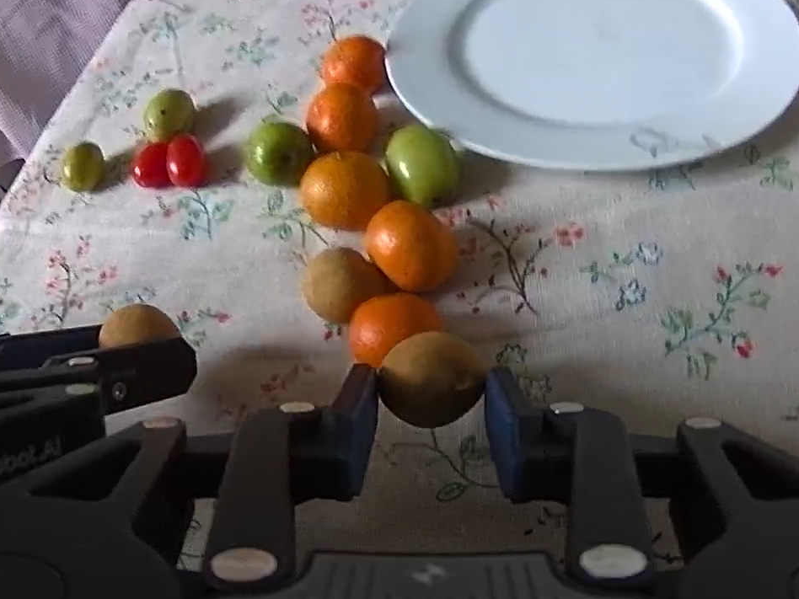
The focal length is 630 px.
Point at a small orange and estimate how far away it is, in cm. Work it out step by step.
Position in the image: (382, 322)
Endpoints: (350, 347), (427, 301)
Span in the image = √((427 − 350)² + (347 − 301)²) = 90 px
True span ≈ 2.8 cm
Depth = focal length × true span ÷ span in the image = 630 × 2.8 ÷ 90 = 19.6 cm
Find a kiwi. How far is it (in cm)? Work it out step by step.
Position in the image: (433, 375)
Endpoints: (395, 414), (466, 343)
Span in the image = √((466 − 395)² + (414 − 343)²) = 100 px
True span ≈ 2.3 cm
Depth = focal length × true span ÷ span in the image = 630 × 2.3 ÷ 100 = 14.5 cm
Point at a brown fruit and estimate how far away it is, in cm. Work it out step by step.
Position in the image: (340, 280)
Endpoints: (307, 305), (369, 263)
Span in the image = √((369 − 307)² + (305 − 263)²) = 75 px
True span ≈ 2.6 cm
Depth = focal length × true span ÷ span in the image = 630 × 2.6 ÷ 75 = 21.8 cm
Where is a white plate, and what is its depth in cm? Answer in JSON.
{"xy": [597, 52], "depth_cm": 28.4}
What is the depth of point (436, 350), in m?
0.138
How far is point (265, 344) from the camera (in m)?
0.221
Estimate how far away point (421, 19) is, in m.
0.314
